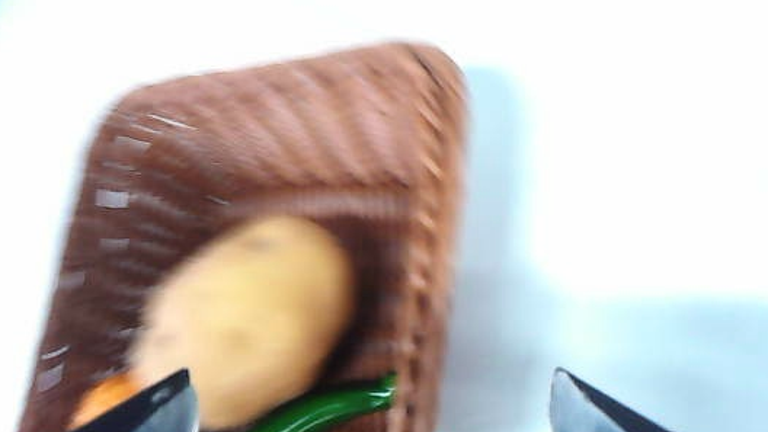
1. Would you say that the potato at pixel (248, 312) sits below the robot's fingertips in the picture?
no
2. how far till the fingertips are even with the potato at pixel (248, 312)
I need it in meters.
0.101 meters
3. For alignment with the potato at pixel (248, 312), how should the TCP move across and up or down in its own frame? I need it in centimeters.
left by 4.6 centimeters / down by 3.2 centimeters
